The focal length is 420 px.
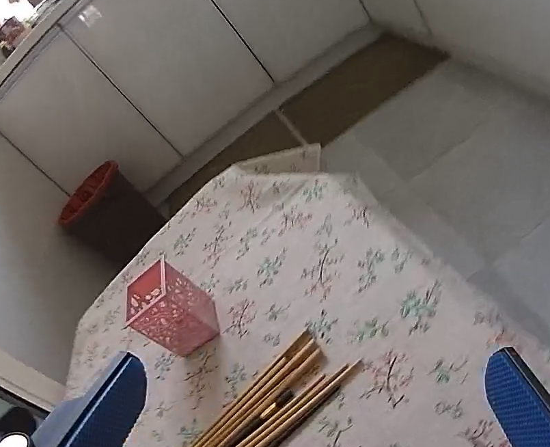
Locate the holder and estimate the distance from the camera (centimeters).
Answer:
(171,311), 48.8 centimeters

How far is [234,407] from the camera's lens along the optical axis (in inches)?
17.02

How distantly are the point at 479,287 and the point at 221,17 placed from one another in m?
1.07

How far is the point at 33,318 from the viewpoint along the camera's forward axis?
0.91 metres

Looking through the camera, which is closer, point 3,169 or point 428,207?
point 428,207

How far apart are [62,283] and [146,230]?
319mm

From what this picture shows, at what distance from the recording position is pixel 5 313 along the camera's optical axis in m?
0.83

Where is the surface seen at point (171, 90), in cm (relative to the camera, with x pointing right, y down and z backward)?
(-34.2, -43.3, -130.4)

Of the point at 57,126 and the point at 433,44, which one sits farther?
the point at 57,126

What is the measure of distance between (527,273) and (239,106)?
1083mm

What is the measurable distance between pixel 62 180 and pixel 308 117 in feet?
2.89

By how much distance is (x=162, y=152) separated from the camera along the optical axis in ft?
4.65

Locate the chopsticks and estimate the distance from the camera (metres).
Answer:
(272, 428), 0.391 metres

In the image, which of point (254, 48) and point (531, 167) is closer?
point (531, 167)

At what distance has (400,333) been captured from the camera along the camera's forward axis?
379 mm

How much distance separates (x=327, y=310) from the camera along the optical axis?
0.45m

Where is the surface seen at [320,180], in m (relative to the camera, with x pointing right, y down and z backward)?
(0.066, -0.063, -0.605)

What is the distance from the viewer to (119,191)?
1202 millimetres

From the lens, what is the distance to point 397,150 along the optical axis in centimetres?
96.3
